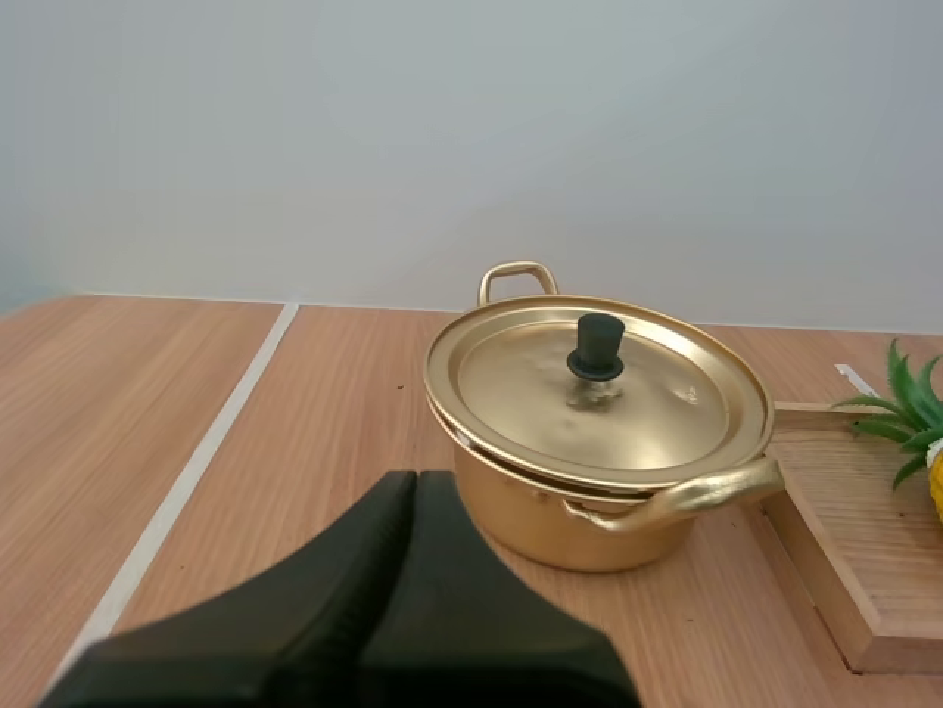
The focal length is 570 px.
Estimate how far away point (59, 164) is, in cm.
43.6
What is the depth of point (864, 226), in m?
0.459
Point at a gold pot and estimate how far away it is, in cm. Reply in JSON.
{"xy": [596, 494], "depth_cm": 22.1}
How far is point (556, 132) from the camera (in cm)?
42.3
